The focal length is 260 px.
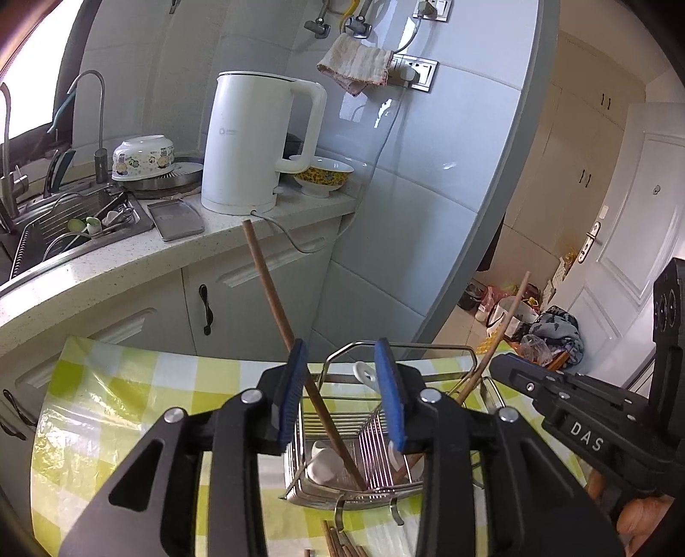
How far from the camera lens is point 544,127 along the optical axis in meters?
1.397

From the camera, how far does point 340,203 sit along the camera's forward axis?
0.616 meters

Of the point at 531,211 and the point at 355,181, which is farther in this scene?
the point at 531,211

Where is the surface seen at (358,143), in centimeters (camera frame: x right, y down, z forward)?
(4.5, -35.0, 60.4)

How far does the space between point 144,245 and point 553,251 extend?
2.561 meters

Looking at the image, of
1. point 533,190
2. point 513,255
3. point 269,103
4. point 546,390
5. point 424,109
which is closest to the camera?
point 546,390

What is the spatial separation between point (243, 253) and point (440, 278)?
0.452 meters

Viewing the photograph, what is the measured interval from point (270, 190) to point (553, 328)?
141.0cm

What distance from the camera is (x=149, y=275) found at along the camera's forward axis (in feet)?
0.972

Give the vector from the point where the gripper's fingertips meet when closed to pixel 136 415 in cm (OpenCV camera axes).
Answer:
(-22.7, 11.3, 6.8)

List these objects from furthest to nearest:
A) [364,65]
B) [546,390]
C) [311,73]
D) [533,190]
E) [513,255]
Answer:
[513,255] > [533,190] > [311,73] > [364,65] > [546,390]

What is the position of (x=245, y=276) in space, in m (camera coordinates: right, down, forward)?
(-0.198, -0.012, 0.521)

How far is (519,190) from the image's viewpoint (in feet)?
5.743

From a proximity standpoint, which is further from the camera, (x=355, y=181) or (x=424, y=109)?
(x=355, y=181)

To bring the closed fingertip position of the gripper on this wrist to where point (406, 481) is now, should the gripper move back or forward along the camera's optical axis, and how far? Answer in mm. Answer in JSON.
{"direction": "forward", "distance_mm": 64}

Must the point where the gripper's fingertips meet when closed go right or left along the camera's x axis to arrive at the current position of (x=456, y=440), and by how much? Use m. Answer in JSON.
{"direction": "right", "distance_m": 0.031}

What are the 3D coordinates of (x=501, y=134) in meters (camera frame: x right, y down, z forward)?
(0.333, -0.306, 0.409)

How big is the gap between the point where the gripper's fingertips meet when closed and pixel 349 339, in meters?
0.755

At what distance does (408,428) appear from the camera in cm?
6.6

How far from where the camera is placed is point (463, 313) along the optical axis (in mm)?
1916

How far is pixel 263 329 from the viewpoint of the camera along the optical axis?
663 mm

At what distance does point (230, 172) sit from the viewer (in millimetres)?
384

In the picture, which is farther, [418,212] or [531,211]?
[531,211]

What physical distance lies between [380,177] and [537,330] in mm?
1155

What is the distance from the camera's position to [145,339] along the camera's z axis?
0.364 m

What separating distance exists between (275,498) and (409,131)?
0.687 meters

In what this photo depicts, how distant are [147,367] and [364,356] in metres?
0.693
